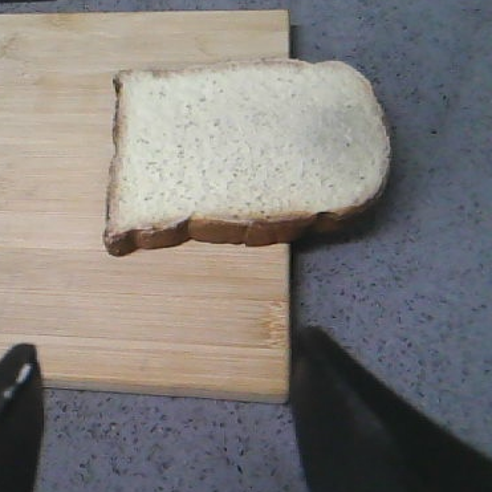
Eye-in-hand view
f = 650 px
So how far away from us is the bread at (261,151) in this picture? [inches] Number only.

12.6

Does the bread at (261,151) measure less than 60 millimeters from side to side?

no

